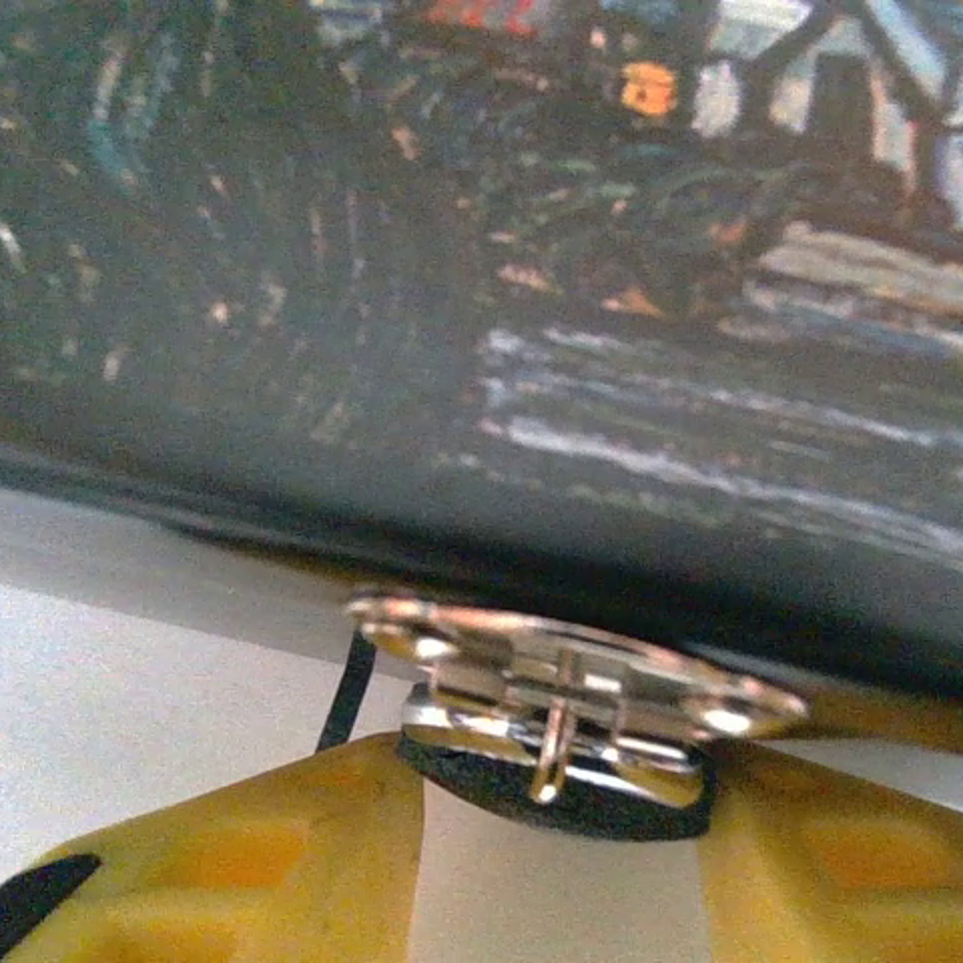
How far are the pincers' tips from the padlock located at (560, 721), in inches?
The padlock located at (560, 721) is 1.1 in away.
